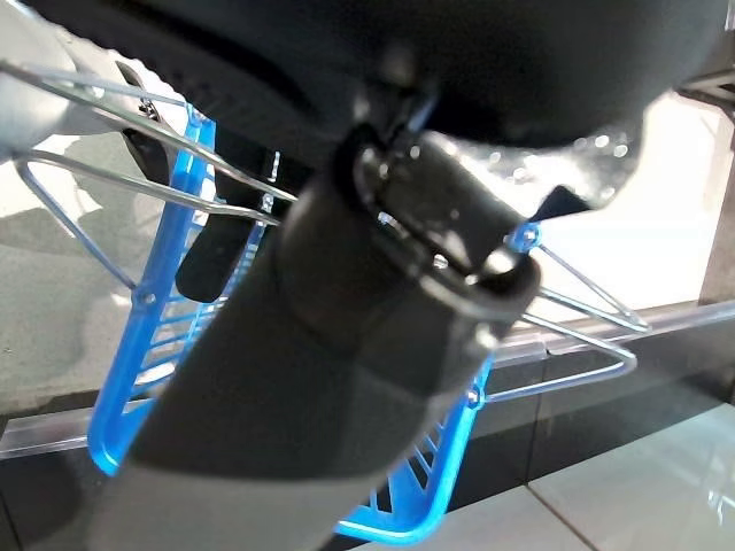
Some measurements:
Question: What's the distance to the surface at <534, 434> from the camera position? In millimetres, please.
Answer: Close to 716 millimetres.

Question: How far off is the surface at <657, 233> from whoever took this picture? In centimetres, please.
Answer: Approximately 94.2 centimetres.

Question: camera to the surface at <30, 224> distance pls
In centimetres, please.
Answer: Its depth is about 44.6 centimetres.

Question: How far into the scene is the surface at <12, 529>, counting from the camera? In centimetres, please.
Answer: I'd say 39.3 centimetres.

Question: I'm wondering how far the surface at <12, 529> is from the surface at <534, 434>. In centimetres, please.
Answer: Straight line: 82.5 centimetres.

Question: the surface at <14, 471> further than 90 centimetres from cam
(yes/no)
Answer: No

